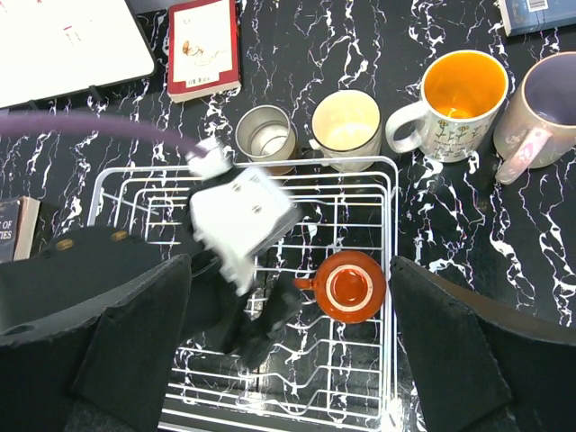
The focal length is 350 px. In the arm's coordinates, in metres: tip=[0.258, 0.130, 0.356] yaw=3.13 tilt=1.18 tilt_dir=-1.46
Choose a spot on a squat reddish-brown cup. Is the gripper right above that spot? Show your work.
Squat reddish-brown cup: pixel (349, 285)
Spot straight below the gripper: (355, 301)
Gap right in the picture ≈ -0.005 m
Gap up in the picture ≈ 0.017 m
Picture right, in the arm's axes = (cos(yaw), sin(yaw)) = (cos(3.13), sin(3.13)) = (-1.000, 0.012)
Picture up, in the arm's axes = (-sin(yaw), cos(yaw)) = (-0.012, -1.000)
Move = gap right · picture right + gap up · picture up = -0.005 · (-1.000, 0.012) + 0.017 · (-0.012, -1.000) = (0.005, -0.017) m
Goal = tip + move = (0.258, 0.130) + (0.005, -0.017) = (0.263, 0.113) m
Distance to move = √(0.005² + (-0.017)²) = 0.018 m
Lined up (within 0.02 m)? 0.018 < 0.02, so yes
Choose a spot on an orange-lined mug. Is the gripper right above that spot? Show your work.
Orange-lined mug: pixel (459, 94)
Spot straight below the gripper: (355, 301)
Gap right in the picture ≈ 0.141 m
Gap up in the picture ≈ 0.253 m
Picture right, in the arm's axes = (cos(yaw), sin(yaw)) = (cos(3.13), sin(3.13)) = (-1.000, 0.012)
Picture up, in the arm's axes = (-sin(yaw), cos(yaw)) = (-0.012, -1.000)
Move = gap right · picture right + gap up · picture up = 0.141 · (-1.000, 0.012) + 0.253 · (-0.012, -1.000) = (-0.144, -0.251) m
Goal = tip + move = (0.258, 0.130) + (-0.144, -0.251) = (0.114, -0.121) m
Distance to move = √((-0.144)² + (-0.251)²) = 0.289 m
Lined up (within 0.02 m)? 0.289 ≥ 0.02, so no
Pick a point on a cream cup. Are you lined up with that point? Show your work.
Cream cup: pixel (347, 125)
Spot straight below the gripper: (355, 301)
Gap right in the picture ≈ -0.005 m
Gap up in the picture ≈ 0.256 m
Picture right, in the arm's axes = (cos(yaw), sin(yaw)) = (cos(3.13), sin(3.13)) = (-1.000, 0.012)
Picture up, in the arm's axes = (-sin(yaw), cos(yaw)) = (-0.012, -1.000)
Move = gap right · picture right + gap up · picture up = -0.005 · (-1.000, 0.012) + 0.256 · (-0.012, -1.000) = (0.002, -0.256) m
Goal = tip + move = (0.258, 0.130) + (0.002, -0.256) = (0.260, -0.126) m
Distance to move = √(0.002² + (-0.256)²) = 0.256 m
Lined up (within 0.02 m)? 0.256 ≥ 0.02, so no
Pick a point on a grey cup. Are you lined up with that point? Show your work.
Grey cup: pixel (266, 135)
Spot straight below the gripper: (355, 301)
Gap right in the picture ≈ -0.124 m
Gap up in the picture ≈ 0.248 m
Picture right, in the arm's axes = (cos(yaw), sin(yaw)) = (cos(3.13), sin(3.13)) = (-1.000, 0.012)
Picture up, in the arm's axes = (-sin(yaw), cos(yaw)) = (-0.012, -1.000)
Move = gap right · picture right + gap up · picture up = -0.124 · (-1.000, 0.012) + 0.248 · (-0.012, -1.000) = (0.121, -0.249) m
Goal = tip + move = (0.258, 0.130) + (0.121, -0.249) = (0.379, -0.119) m
Distance to move = √(0.121² + (-0.249)²) = 0.277 m
Lined up (within 0.02 m)? 0.277 ≥ 0.02, so no
